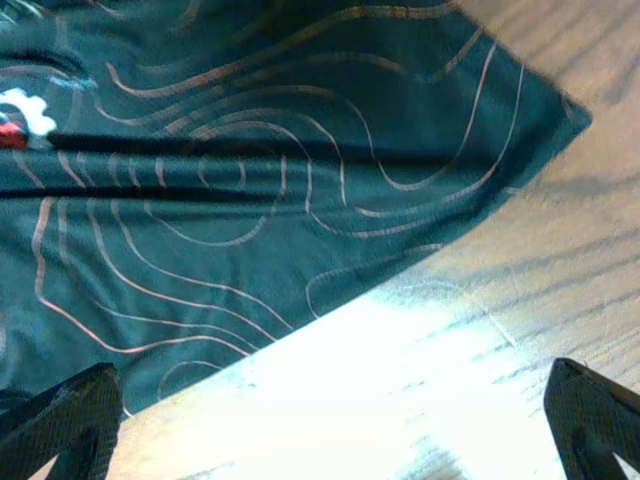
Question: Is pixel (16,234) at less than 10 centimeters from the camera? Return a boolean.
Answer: False

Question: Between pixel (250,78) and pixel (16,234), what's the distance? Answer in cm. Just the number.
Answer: 14.0

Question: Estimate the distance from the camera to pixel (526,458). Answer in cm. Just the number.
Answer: 21.7

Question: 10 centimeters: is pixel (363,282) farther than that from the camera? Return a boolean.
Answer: True

